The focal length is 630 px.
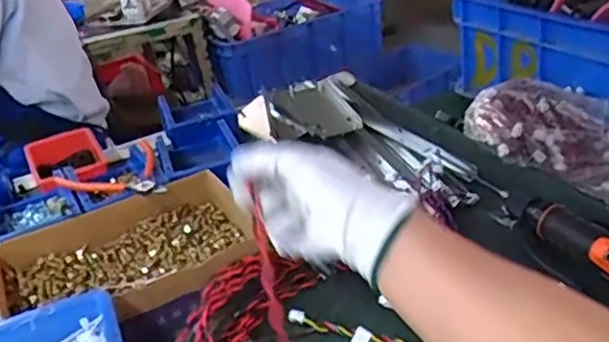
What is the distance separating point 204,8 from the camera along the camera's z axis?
6.796 feet

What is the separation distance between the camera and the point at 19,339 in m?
0.55

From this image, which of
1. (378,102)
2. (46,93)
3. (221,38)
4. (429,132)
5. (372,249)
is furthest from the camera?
(221,38)

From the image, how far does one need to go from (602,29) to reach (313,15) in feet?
4.39

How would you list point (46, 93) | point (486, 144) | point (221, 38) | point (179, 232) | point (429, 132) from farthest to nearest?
1. point (221, 38)
2. point (46, 93)
3. point (429, 132)
4. point (486, 144)
5. point (179, 232)

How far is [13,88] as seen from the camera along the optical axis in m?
1.16

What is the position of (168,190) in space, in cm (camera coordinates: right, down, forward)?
(-15.8, 2.3, 73.4)

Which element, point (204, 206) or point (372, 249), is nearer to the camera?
point (372, 249)

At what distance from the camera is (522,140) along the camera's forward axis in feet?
2.64

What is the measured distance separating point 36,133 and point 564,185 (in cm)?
94.4

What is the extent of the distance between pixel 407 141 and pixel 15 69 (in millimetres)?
743

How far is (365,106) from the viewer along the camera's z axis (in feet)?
3.44

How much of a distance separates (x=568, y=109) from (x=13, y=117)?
0.97 m

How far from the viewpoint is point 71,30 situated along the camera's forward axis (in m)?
1.25

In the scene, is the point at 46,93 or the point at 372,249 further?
the point at 46,93

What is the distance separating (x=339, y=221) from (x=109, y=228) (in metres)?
0.39

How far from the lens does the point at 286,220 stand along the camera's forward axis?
1.625ft

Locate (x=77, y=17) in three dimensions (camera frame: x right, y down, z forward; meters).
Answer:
(-0.769, -0.519, 2.143)

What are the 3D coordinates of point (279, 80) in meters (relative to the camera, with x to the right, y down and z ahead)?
(-0.085, -0.305, 2.124)

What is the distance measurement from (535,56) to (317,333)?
661 millimetres

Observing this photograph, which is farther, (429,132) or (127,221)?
(429,132)

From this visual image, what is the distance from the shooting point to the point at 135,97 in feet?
7.46

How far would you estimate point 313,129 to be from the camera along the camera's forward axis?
92.0cm
